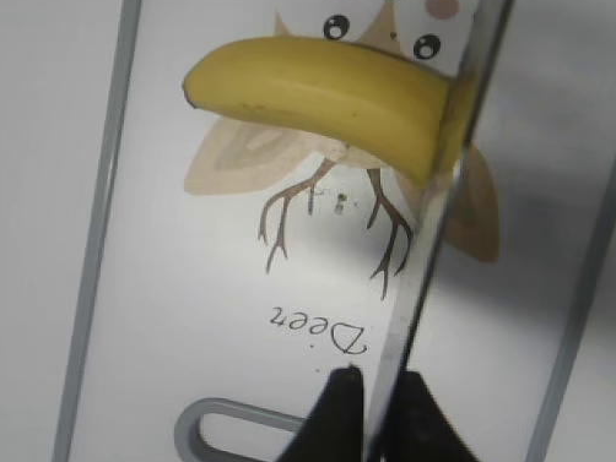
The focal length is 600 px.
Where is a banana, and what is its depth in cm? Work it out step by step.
Location: (354, 93)
Endpoints: (306, 130), (337, 42)
Size in the image = √((337 - 306)² + (130 - 42)²) = 93 px
Real size ≈ 3.4 cm
Depth = focal length · real size / size in the image = 600 · 3.4 / 93 = 21.9 cm
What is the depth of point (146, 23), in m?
0.249
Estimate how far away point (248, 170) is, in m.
0.258
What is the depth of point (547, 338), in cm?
26.4
